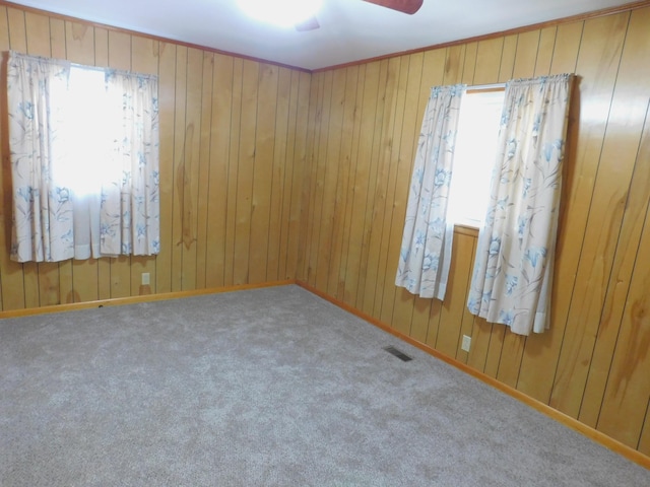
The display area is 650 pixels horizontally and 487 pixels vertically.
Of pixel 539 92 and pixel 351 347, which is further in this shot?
pixel 351 347

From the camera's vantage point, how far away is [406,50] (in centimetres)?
328

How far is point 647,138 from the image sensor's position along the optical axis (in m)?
2.09

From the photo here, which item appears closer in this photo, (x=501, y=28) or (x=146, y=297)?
(x=501, y=28)

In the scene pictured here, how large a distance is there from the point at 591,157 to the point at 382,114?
1.72 metres

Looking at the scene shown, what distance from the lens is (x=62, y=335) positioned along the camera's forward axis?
302cm

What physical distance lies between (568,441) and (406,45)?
2.80 m

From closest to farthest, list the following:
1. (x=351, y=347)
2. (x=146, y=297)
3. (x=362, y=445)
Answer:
(x=362, y=445)
(x=351, y=347)
(x=146, y=297)

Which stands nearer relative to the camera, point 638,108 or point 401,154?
point 638,108

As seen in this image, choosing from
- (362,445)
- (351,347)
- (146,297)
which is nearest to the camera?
(362,445)

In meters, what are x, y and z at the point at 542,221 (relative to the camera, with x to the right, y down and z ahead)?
(1.24, -0.12, 2.39)

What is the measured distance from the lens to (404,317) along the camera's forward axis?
345 centimetres

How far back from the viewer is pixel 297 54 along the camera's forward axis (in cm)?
373

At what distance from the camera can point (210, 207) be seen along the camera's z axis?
4.05 meters

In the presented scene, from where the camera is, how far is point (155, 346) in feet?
9.73

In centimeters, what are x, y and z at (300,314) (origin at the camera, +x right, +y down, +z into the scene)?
(-23, 64, 382)

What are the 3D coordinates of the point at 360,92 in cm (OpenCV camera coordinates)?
(32, -136, 379)

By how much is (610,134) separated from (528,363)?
1.41 metres

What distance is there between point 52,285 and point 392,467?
296cm

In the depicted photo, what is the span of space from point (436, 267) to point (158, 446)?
2.06 metres

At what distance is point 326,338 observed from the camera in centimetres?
335

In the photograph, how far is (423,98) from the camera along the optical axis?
322 centimetres

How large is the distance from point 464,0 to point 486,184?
1185 mm
